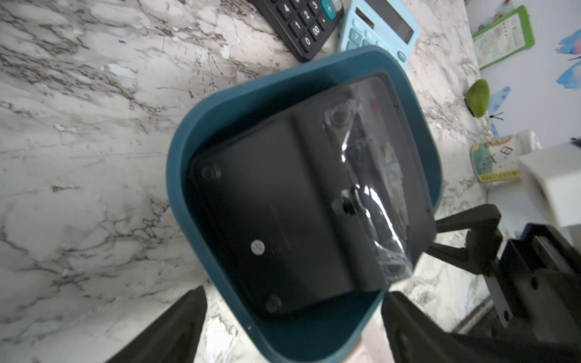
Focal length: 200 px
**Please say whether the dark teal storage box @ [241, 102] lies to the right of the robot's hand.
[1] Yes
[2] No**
2

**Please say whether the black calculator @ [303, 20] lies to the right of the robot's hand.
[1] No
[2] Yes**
2

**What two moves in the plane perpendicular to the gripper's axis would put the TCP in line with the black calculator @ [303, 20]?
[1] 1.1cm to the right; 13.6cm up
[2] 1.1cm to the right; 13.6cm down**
1

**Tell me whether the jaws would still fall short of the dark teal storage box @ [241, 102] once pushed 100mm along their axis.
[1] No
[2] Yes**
1

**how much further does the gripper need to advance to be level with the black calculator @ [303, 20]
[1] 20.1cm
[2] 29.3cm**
1

